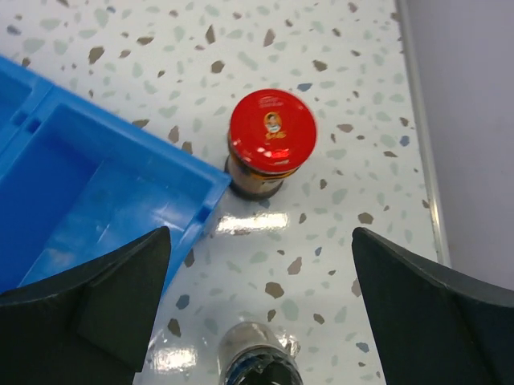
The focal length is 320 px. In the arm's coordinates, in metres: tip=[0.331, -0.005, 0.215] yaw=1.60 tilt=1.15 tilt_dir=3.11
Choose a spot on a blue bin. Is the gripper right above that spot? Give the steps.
Blue bin: pixel (90, 182)
Spot straight below the gripper: (236, 263)
Offset right in the image: about -0.156 m
Offset up in the image: about 0.081 m
Image right, in the arm's axes = (cos(yaw), sin(yaw)) = (cos(1.60), sin(1.60)) = (-0.029, 1.000)
Image up, in the arm's axes = (-sin(yaw), cos(yaw)) = (-1.000, -0.029)
Move = offset right * image right + offset up * image up = -0.156 * (-0.029, 1.000) + 0.081 * (-1.000, -0.029) = (-0.076, -0.158) m
New position = tip + move = (0.331, -0.005) + (-0.076, -0.158) = (0.255, -0.163) m
Distance to move = sqrt((-0.076)^2 + (-0.158)^2) = 0.175 m
Lined up (within 0.02 m)? 0.175 >= 0.02, so no
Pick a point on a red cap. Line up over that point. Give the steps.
Red cap: pixel (271, 124)
Spot straight below the gripper: (236, 263)
Offset right in the image: about 0.016 m
Offset up in the image: about 0.090 m
Image right, in the arm's axes = (cos(yaw), sin(yaw)) = (cos(1.60), sin(1.60)) = (-0.029, 1.000)
Image up, in the arm's axes = (-sin(yaw), cos(yaw)) = (-1.000, -0.029)
Move = offset right * image right + offset up * image up = 0.016 * (-0.029, 1.000) + 0.090 * (-1.000, -0.029) = (-0.090, 0.013) m
New position = tip + move = (0.331, -0.005) + (-0.090, 0.013) = (0.241, 0.008) m
Distance to move = sqrt((-0.090)^2 + 0.013^2) = 0.091 m
Lined up to begin with (within 0.02 m)? 0.091 >= 0.02, so no
